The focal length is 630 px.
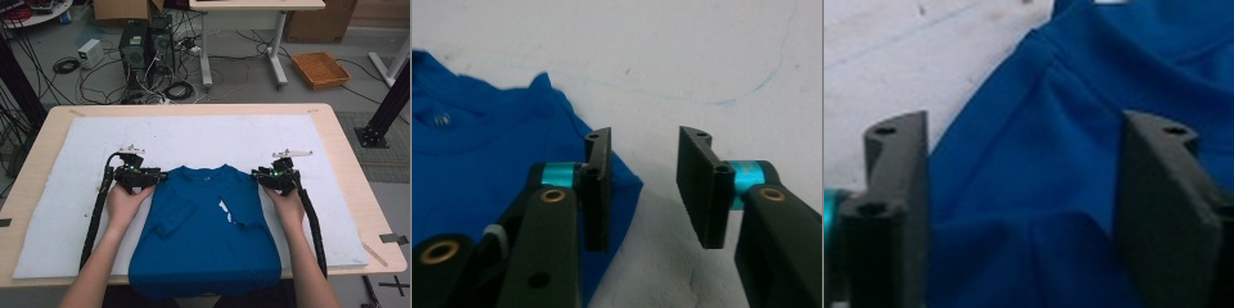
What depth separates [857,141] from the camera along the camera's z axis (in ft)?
0.410

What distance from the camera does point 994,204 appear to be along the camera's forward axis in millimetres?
123

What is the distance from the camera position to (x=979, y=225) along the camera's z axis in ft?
0.339

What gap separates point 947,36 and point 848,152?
0.135 feet

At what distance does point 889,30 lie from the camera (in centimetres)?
14.3

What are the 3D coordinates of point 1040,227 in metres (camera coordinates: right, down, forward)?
(0.002, 0.012, 0.107)

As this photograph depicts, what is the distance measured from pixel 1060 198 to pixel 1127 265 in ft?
0.098

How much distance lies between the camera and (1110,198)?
0.453 feet

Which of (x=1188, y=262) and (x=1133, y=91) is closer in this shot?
(x=1188, y=262)

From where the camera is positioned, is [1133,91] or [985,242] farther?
[1133,91]

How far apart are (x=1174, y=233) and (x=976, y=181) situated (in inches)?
1.98

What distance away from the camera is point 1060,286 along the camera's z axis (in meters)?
0.104

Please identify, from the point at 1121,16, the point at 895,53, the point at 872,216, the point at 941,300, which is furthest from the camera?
the point at 1121,16

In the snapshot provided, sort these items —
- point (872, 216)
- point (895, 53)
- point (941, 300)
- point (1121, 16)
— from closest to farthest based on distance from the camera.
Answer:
point (872, 216) → point (941, 300) → point (895, 53) → point (1121, 16)

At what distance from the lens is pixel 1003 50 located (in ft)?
0.503

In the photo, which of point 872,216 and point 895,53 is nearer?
point 872,216

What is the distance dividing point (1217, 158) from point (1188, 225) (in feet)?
0.252

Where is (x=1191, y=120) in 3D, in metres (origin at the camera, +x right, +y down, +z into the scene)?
(0.038, -0.008, 0.154)

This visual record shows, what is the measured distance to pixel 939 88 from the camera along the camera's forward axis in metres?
0.140

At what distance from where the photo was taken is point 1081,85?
14.2 centimetres

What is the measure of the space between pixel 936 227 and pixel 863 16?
63 millimetres

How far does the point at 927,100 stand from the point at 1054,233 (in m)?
0.047

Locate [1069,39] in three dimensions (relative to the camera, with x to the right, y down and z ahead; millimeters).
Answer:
(9, -26, 142)
